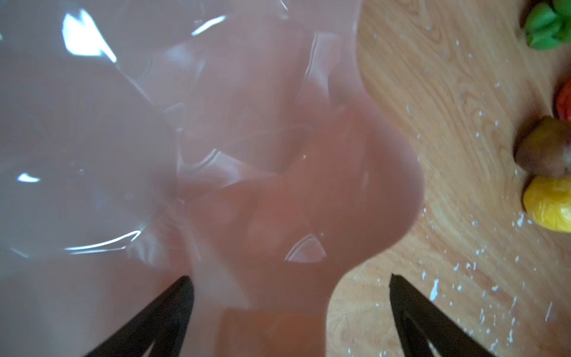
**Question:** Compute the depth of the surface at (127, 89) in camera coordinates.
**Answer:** 95mm.

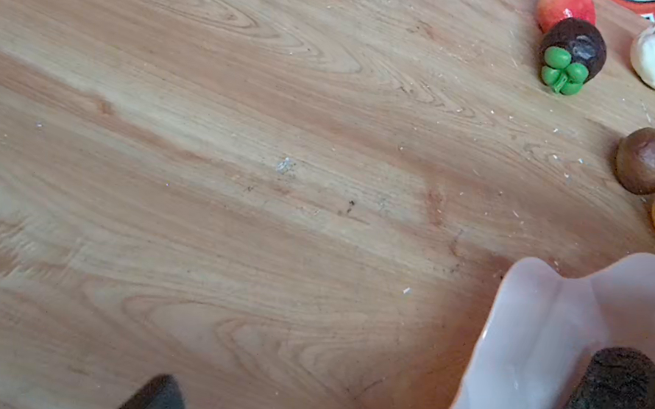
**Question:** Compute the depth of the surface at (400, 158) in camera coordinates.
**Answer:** 352mm.

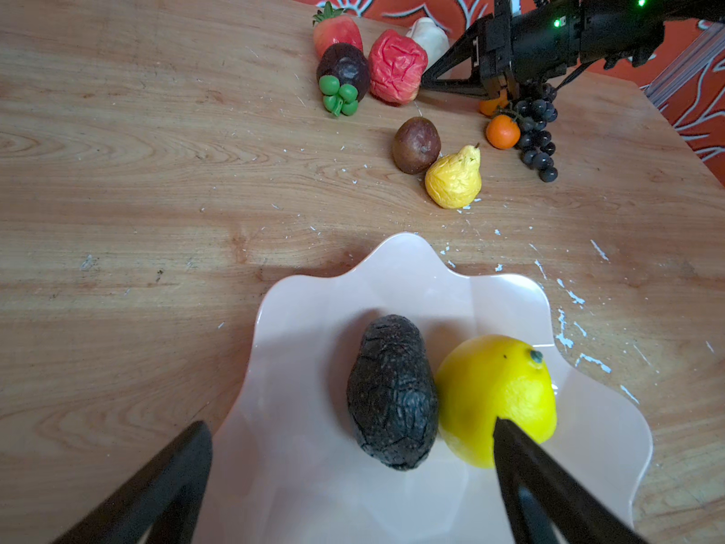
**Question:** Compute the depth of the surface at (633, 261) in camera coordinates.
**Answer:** 384mm.

